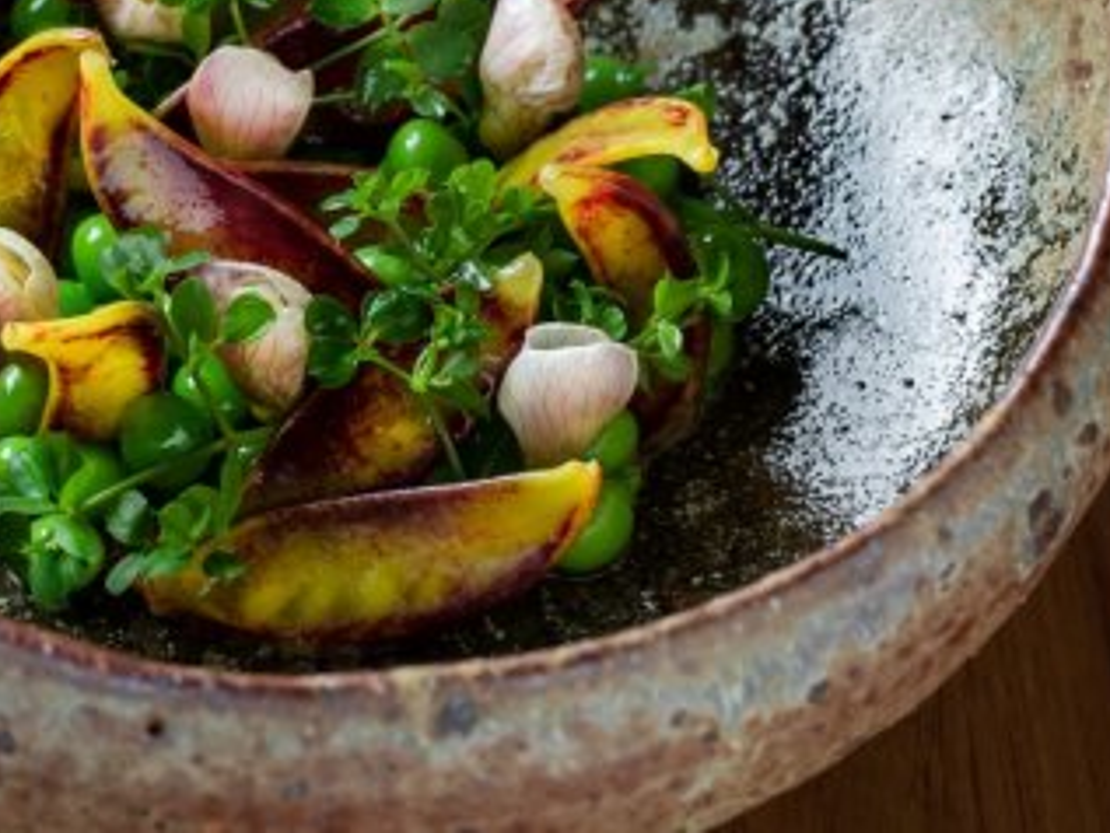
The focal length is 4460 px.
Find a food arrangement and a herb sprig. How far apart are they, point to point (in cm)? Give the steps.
Food arrangement: at (313, 260), depth: about 56.2 cm
Herb sprig: at (421, 278), depth: about 55.2 cm
Difference in the image plane: about 1.4 cm
Depth difference = 56.2 - 55.2 = 1.0 cm
Total distance = sqrt(difference in the image plane^2 + depth difference^2) = sqrt(1.4^2 + 1.0^2) = 1.7 cm
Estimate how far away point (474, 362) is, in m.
0.544
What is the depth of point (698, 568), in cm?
56.4
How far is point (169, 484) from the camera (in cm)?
55.4
